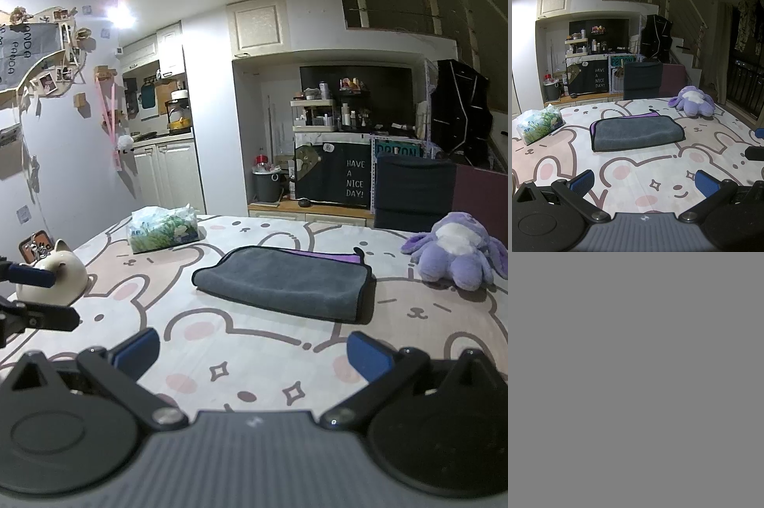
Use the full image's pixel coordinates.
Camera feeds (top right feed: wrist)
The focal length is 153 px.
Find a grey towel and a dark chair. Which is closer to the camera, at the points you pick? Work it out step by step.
Grey towel: at (637, 133), depth ≈ 50.5 cm
Dark chair: at (643, 80), depth ≈ 132.8 cm
Comparison: 50.5 < 132.8
Closer: grey towel
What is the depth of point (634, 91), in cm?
136.8
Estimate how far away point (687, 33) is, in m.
1.948
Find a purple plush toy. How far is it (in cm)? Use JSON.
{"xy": [694, 104], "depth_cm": 62.9}
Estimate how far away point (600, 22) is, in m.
1.787
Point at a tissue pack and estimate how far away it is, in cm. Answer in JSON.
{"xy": [540, 124], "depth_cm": 43.6}
